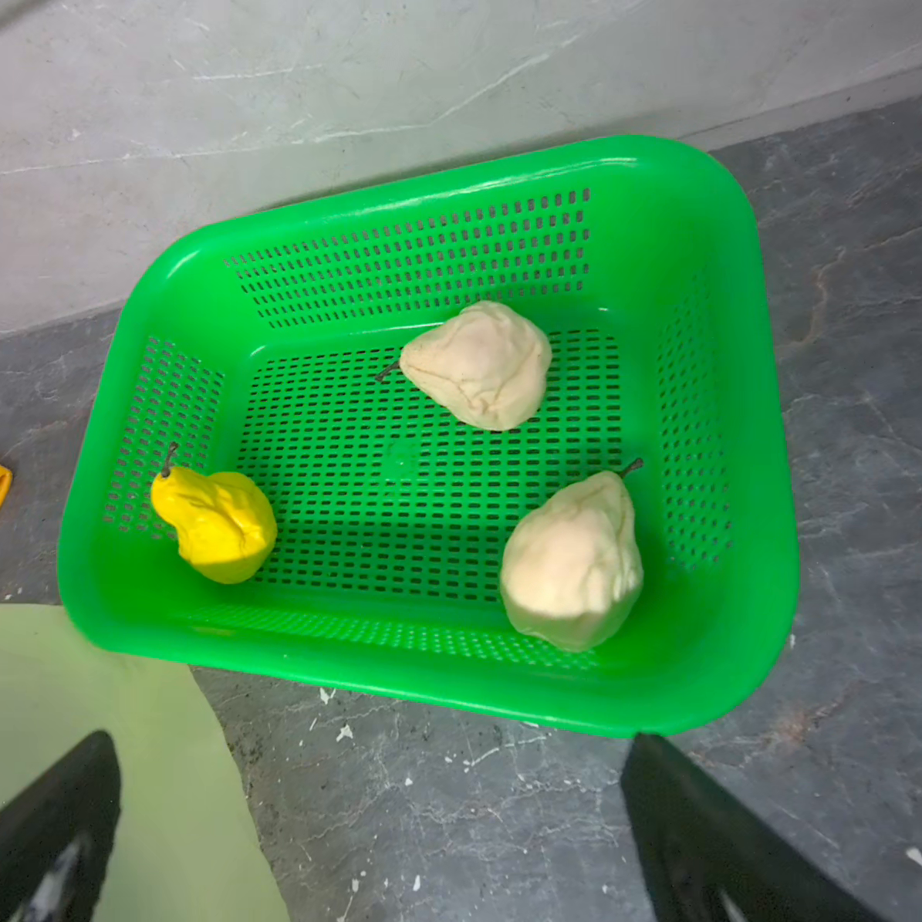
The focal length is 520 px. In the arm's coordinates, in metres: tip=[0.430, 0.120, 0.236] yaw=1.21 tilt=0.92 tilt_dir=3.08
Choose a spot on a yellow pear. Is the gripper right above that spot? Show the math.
Yellow pear: pixel (218, 525)
Going straight down, the gripper lands at: (499, 723)
Offset right in the picture ≈ -0.175 m
Offset up in the picture ≈ 0.101 m
Picture right, in the arm's axes = (cos(yaw), sin(yaw)) = (cos(1.21), sin(1.21)) = (0.353, 0.936)
Picture up, in the arm's axes = (-sin(yaw), cos(yaw)) = (-0.936, 0.353)
Move = offset right × picture right + offset up × picture up = -0.175 × (0.353, 0.936) + 0.101 × (-0.936, 0.353) = (-0.156, -0.128) m
Target = tip + move = (0.430, 0.120) + (-0.156, -0.128) = (0.274, -0.008) m
Length of the move = √((-0.156)² + (-0.128)²) = 0.202 m
Lined up (within 0.02 m)? 0.202 ≥ 0.02, so no
